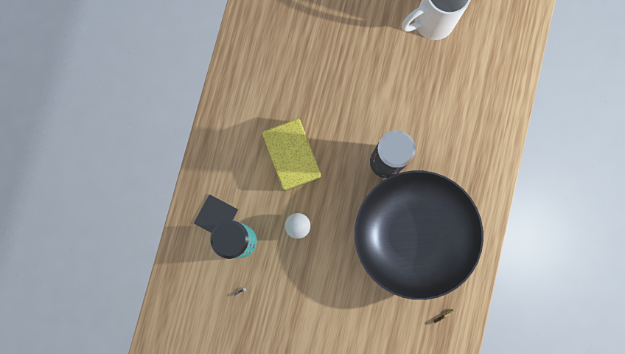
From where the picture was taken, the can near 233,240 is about 0.86 m away.
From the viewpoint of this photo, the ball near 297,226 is 0.95 m away.
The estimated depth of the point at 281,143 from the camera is 0.98 m.
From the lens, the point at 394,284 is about 0.95 m away.
